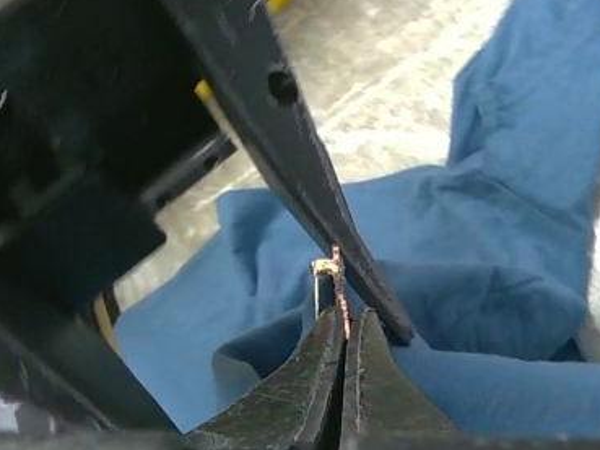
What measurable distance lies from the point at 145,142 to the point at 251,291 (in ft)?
1.02

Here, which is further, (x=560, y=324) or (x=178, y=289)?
(x=178, y=289)

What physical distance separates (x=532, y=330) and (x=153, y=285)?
352 mm

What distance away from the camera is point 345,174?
46.4 cm

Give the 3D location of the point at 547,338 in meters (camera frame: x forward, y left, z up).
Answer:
(0.315, -0.126, -0.058)

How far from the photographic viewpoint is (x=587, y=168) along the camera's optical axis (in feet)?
1.09

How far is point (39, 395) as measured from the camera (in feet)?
0.52

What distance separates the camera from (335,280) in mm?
157

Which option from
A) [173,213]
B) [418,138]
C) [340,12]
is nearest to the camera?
[418,138]

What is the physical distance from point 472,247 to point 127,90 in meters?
0.24

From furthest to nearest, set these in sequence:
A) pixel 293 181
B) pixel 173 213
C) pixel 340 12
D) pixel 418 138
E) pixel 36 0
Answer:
1. pixel 173 213
2. pixel 340 12
3. pixel 418 138
4. pixel 293 181
5. pixel 36 0

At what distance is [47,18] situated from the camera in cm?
13.8

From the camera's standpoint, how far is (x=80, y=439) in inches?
1.40

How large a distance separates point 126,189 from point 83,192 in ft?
0.05

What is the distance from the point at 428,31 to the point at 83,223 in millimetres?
340

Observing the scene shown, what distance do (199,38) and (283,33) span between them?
1.433 ft

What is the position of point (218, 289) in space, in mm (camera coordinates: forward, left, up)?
(508, 62, -51)

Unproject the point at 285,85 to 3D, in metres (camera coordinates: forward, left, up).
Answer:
(0.160, 0.003, 0.034)

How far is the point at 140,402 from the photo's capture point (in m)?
0.19

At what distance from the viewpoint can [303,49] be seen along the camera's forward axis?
1.766 feet

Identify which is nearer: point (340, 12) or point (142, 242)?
point (142, 242)

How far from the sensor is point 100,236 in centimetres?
19.4

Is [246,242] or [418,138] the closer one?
[418,138]
